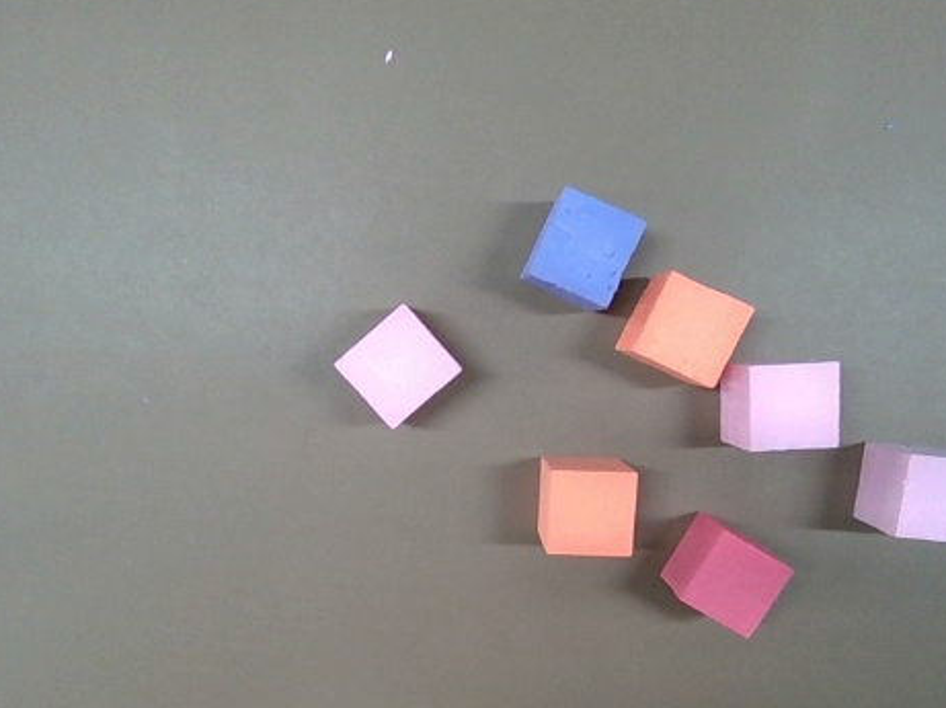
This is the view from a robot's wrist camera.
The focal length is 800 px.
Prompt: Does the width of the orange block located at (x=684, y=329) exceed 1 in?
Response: Yes

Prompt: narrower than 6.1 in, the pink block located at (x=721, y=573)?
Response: Yes

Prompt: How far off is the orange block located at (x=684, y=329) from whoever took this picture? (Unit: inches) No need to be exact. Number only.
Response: 21

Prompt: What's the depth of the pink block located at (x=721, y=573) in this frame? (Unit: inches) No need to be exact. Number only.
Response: 22

